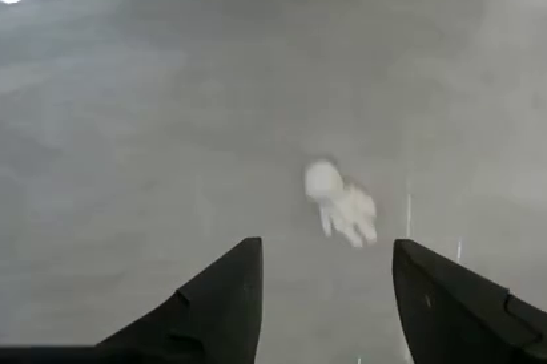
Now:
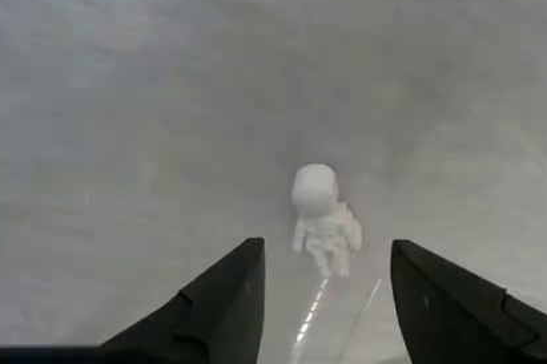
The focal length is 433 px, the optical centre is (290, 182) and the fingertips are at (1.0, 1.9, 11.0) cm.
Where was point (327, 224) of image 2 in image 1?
[344, 204]
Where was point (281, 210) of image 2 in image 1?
[300, 202]
